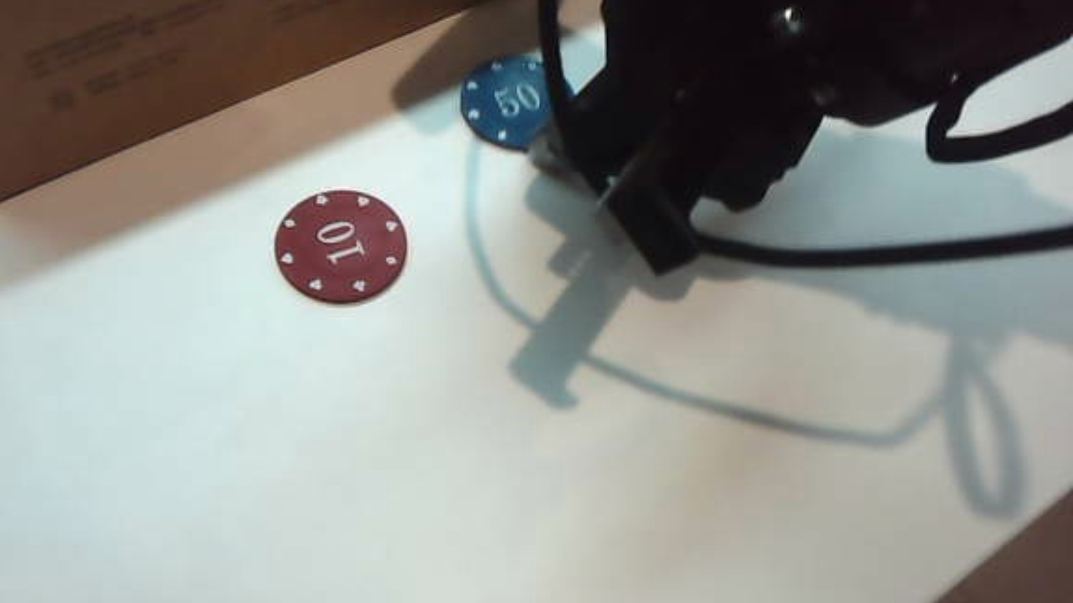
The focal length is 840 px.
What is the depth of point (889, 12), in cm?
16.1
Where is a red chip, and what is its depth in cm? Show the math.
Position in the image: (340, 243)
Opposite edges: (275, 247), (405, 247)
Apparent size = 405 - 275 = 130 px
Real size: about 3.8 cm
Depth = focal length * real size / apparent size = 840 * 3.8 / 130 = 24.6 cm
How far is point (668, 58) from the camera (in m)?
0.187
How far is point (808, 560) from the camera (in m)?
0.220
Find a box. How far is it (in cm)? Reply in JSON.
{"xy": [55, 45], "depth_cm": 22.5}
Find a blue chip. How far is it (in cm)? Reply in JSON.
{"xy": [502, 94], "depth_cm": 28.3}
